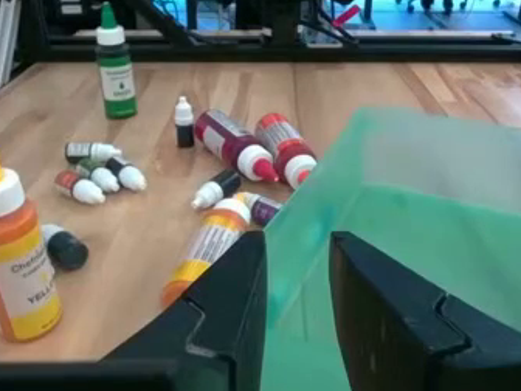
> Which is horizontally closer to the right edge of the image, the red-labelled bottle located at (225, 137) or the orange bottle located at (2, 214)?
Options: the orange bottle | the red-labelled bottle
the red-labelled bottle
> If motion from the orange bottle located at (2, 214)'s position to the red-labelled bottle located at (225, 137)'s position continued one more equal step, would it end up to the right or left of the red-labelled bottle located at (225, 137)?
Options: left | right
right
> Which side edge, right or left, could the green container located at (507, 208) reach with the shorter sideways trip?
Options: left | right
right
> To make 'the orange bottle located at (2, 214) is ___ the camera than the red-labelled bottle located at (225, 137)' true, which would you put in the blank, farther from or closer to?
Options: farther from | closer to
closer to
